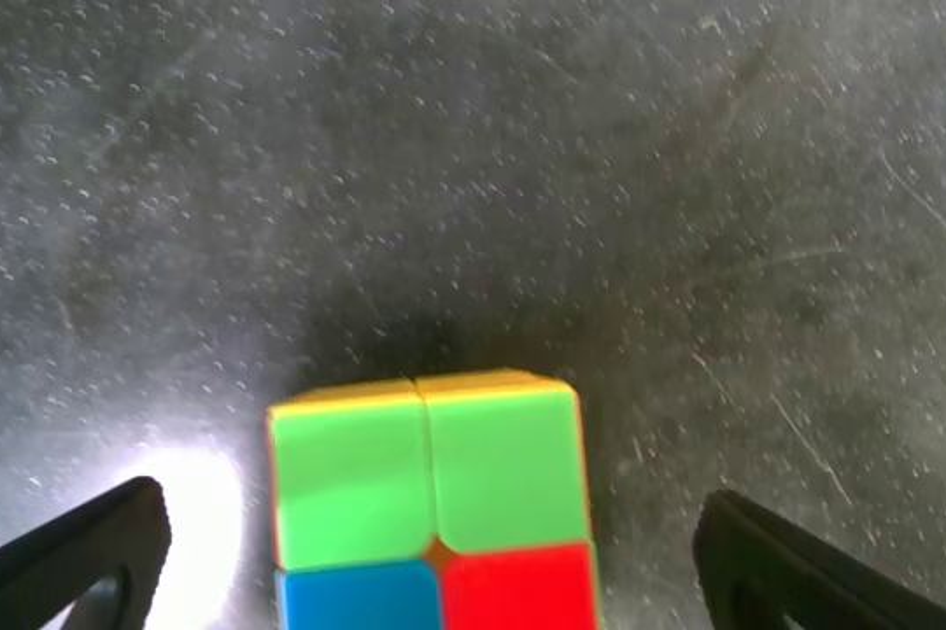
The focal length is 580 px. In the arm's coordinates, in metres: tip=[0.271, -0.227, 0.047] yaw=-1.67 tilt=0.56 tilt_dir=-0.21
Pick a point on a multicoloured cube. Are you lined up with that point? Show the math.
Multicoloured cube: pixel (433, 541)
Spot straight below the gripper: (435, 496)
Error right in the picture ≈ 0.000 m
Error up in the picture ≈ -0.005 m
Picture right, in the arm's axes = (cos(yaw), sin(yaw)) = (cos(-1.67), sin(-1.67)) = (-0.099, -0.995)
Picture up, in the arm's axes = (-sin(yaw), cos(yaw)) = (0.995, -0.099)
Move = error right · picture right + error up · picture up = 0.000 · (-0.099, -0.995) + (-0.005) · (0.995, -0.099) = (-0.005, 0.000) m
New position = tip + move = (0.271, -0.227) + (-0.005, 0.000) = (0.266, -0.227) m
Length of the move = √((-0.005)² + 0.000²) = 0.005 m
Lined up (within 0.02 m)? 0.005 < 0.02, so yes
